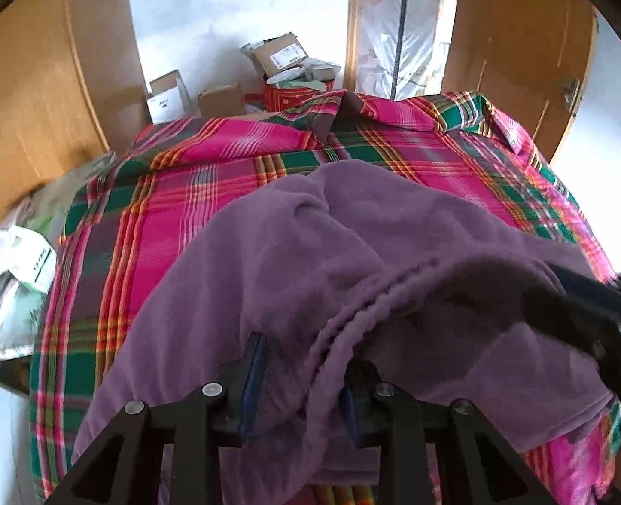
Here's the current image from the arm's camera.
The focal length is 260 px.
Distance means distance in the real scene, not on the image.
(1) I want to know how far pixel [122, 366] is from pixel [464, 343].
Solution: roughly 0.190 m
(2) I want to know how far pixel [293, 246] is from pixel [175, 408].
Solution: roughly 0.084 m
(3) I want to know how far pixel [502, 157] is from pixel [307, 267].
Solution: roughly 0.427 m
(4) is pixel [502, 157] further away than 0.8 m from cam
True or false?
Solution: false
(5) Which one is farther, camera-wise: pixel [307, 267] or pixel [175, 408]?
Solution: pixel [307, 267]
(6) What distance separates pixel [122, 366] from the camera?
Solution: roughly 0.111 m
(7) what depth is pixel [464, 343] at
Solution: roughly 0.117 m
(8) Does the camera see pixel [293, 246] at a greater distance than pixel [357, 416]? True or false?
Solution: true
